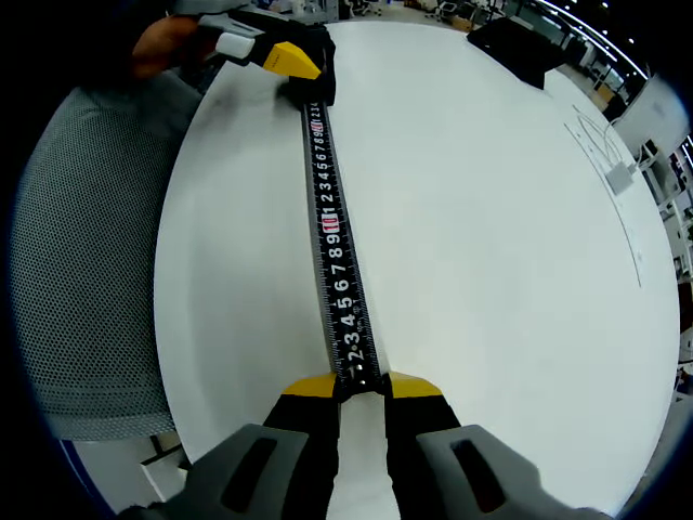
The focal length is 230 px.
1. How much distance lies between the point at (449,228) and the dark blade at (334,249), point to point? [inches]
I get 3 inches.
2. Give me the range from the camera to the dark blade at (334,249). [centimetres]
About 13 centimetres.
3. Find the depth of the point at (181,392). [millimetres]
Maybe 115 millimetres.
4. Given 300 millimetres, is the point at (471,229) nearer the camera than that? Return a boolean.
true
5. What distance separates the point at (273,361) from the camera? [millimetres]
It's about 125 millimetres away.
